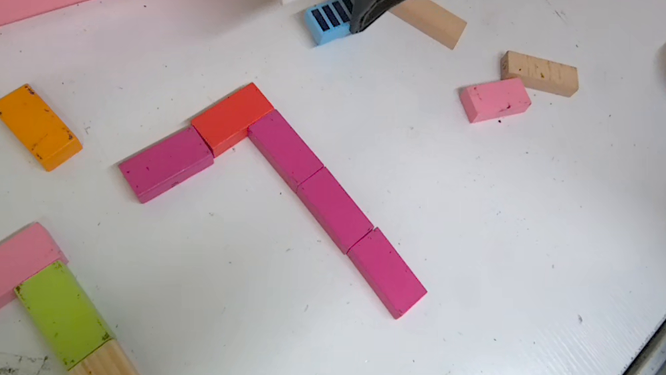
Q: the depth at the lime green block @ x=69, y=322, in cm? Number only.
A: 27.4
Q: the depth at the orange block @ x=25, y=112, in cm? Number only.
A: 31.4
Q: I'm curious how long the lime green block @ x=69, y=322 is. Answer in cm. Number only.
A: 5.8
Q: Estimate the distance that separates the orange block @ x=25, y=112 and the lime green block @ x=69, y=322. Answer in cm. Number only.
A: 14.6
